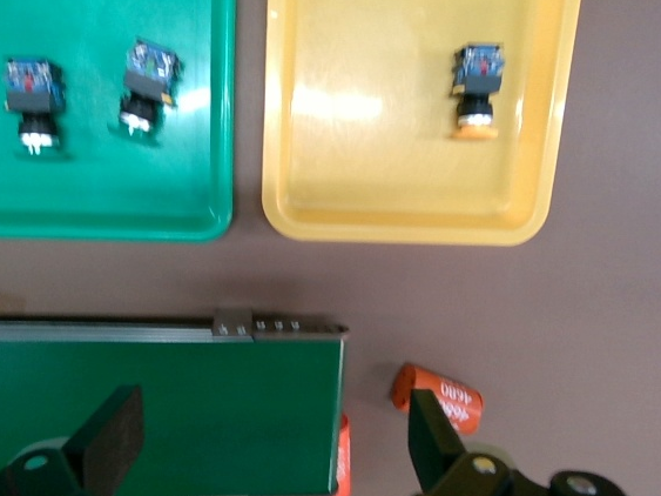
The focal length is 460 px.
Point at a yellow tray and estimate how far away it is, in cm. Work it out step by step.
Location: (402, 226)
Opposite edges: (265, 90), (564, 98)
Size in pixels = √((564 - 265)² + (98 - 90)²) = 299 px
Physical size ≈ 26.3 cm
Distance = focal length · physical size / size in pixels = 460 · 26.3 / 299 = 40.5 cm
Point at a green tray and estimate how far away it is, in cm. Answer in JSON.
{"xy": [85, 214], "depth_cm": 40.1}
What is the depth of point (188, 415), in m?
0.377
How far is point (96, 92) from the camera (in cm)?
38.5
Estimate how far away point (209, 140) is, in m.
0.401
